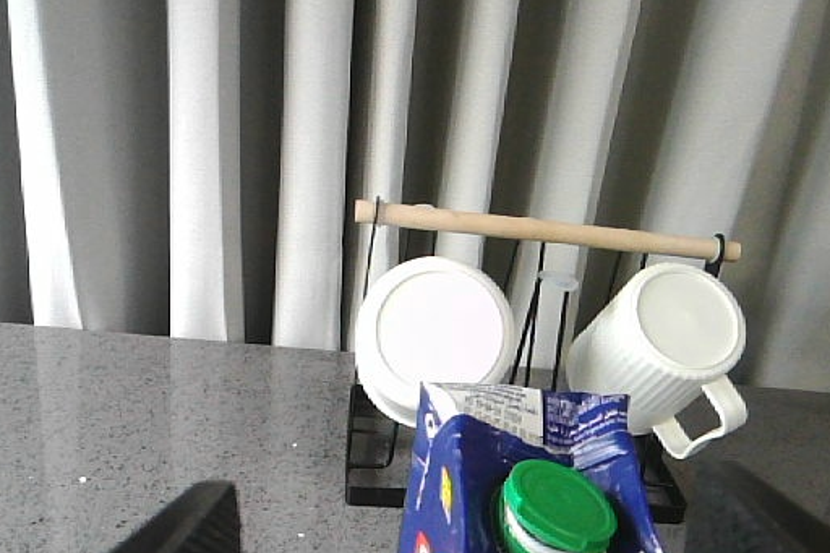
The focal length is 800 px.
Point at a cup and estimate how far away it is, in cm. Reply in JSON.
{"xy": [663, 344], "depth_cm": 44.9}
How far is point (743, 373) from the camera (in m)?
0.760
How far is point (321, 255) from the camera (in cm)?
65.3
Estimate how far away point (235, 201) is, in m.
0.643
